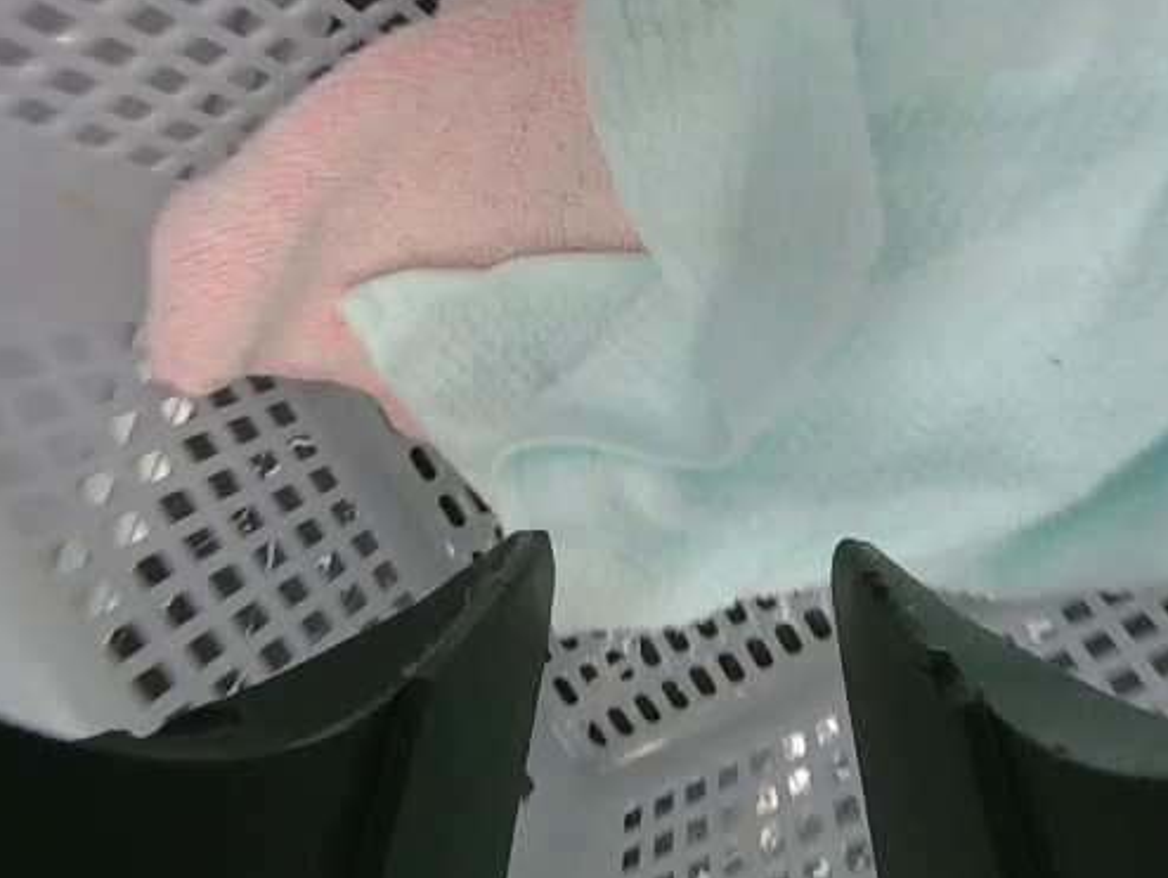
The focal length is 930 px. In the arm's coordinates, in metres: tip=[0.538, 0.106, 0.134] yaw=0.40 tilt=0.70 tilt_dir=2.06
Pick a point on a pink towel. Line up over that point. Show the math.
Pink towel: pixel (445, 152)
Where the gripper would land: (717, 473)
Gap right in the picture ≈ -0.062 m
Gap up in the picture ≈ 0.073 m
Picture right, in the arm's axes = (cos(yaw), sin(yaw)) = (cos(0.40), sin(0.40)) = (0.921, 0.389)
Picture up, in the arm's axes = (-sin(yaw), cos(yaw)) = (-0.389, 0.921)
Move = gap right · picture right + gap up · picture up = -0.062 · (0.921, 0.389) + 0.073 · (-0.389, 0.921) = (-0.085, 0.043) m
Target = tip + move = (0.538, 0.106) + (-0.085, 0.043) = (0.453, 0.149) m
Distance to move = √((-0.085)² + 0.043²) = 0.095 m
Already lined up (within 0.02 m)? 0.095 ≥ 0.02, so no
